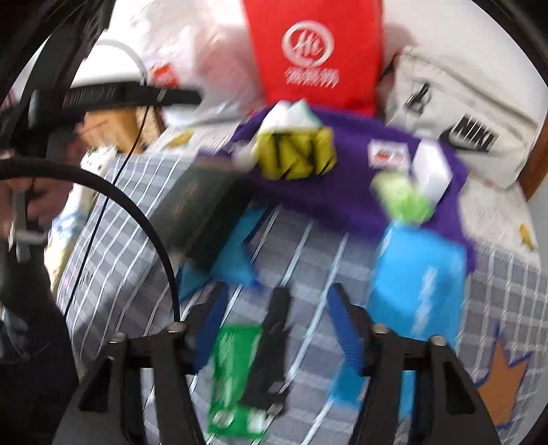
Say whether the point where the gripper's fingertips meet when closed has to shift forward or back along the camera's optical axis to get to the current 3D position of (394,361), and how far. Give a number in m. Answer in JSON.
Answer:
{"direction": "back", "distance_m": 0.075}

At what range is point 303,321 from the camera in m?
0.190

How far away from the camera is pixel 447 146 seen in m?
0.241

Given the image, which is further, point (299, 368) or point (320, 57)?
point (320, 57)

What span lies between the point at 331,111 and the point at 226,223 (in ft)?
0.879

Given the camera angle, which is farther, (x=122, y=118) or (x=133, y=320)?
(x=122, y=118)

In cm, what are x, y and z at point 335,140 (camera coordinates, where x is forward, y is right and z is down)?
(31.7, 9.4, -15.3)

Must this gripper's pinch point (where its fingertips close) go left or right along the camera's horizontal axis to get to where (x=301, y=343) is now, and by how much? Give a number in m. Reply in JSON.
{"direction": "right", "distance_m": 0.020}

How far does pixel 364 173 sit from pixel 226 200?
0.625ft

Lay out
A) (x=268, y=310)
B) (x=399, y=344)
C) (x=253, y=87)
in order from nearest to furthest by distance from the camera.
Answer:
(x=399, y=344)
(x=268, y=310)
(x=253, y=87)

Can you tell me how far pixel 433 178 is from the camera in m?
0.199

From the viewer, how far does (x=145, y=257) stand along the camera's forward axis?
9.76 inches

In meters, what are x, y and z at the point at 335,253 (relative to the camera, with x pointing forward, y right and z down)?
(0.222, 0.061, 0.022)

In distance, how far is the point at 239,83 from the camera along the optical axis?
0.347 metres

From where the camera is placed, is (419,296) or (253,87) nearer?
(419,296)

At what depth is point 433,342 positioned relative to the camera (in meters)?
0.060

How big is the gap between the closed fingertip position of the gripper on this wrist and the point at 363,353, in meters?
0.072

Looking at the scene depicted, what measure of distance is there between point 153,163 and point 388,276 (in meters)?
0.417

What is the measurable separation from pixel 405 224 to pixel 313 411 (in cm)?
21.2

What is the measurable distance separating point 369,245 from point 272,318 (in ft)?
0.426

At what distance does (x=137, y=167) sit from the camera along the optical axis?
354 millimetres

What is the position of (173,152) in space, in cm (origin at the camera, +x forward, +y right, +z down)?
(37.9, -22.0, -16.7)

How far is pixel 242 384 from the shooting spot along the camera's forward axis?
0.158 metres

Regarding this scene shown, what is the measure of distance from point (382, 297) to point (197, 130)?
0.469 meters

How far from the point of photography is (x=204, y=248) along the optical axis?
0.683 ft

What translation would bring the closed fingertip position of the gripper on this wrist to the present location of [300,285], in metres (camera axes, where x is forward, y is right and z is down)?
(0.080, 0.022, 0.017)

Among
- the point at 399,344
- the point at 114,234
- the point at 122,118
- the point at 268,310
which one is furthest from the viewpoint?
the point at 122,118
